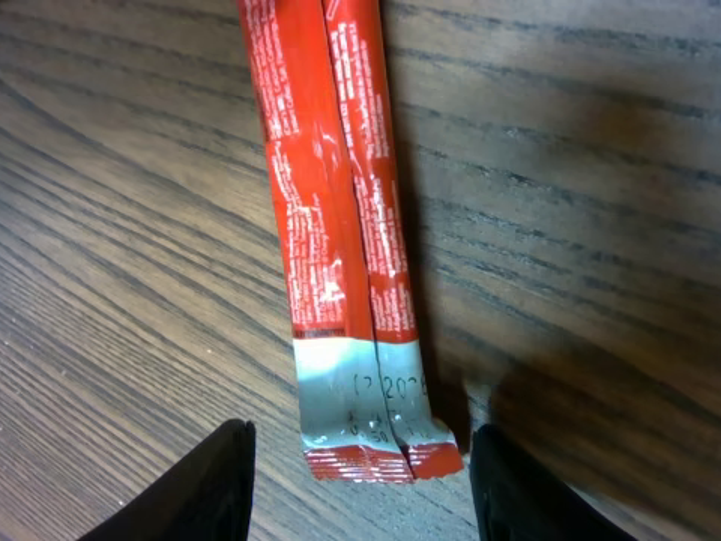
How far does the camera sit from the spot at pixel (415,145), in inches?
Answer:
4 inches
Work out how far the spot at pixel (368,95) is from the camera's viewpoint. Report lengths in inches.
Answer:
3 inches
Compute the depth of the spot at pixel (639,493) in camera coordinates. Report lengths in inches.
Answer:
3 inches
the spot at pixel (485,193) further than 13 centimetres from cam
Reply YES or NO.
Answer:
NO
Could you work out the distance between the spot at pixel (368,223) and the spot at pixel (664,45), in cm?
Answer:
5 centimetres
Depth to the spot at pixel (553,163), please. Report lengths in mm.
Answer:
83 millimetres
